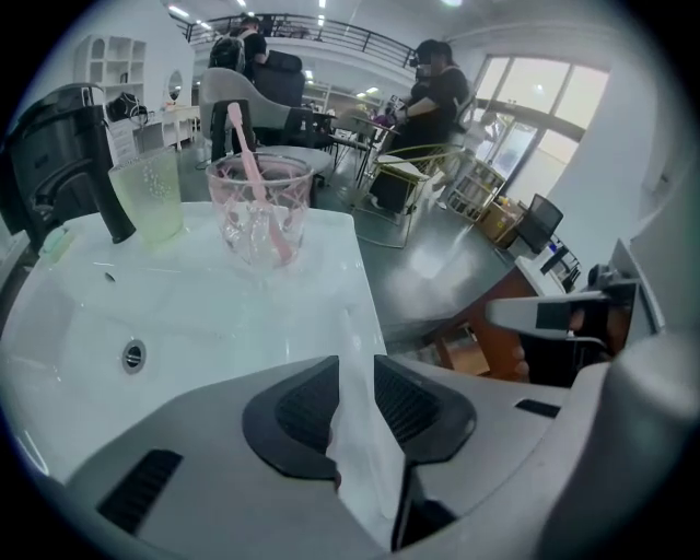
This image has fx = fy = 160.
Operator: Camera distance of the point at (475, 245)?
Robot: The camera is 168.9 centimeters from the point at (475, 245).
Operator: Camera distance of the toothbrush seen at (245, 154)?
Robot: The camera is 12.1 centimeters from the toothbrush seen at (245, 154).
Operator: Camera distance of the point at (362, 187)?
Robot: The camera is 162.7 centimeters from the point at (362, 187).
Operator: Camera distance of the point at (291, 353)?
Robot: The camera is 11.2 centimeters from the point at (291, 353).
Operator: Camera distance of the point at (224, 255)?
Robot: The camera is 14.8 centimeters from the point at (224, 255).
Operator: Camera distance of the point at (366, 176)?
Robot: The camera is 174.5 centimeters from the point at (366, 176).
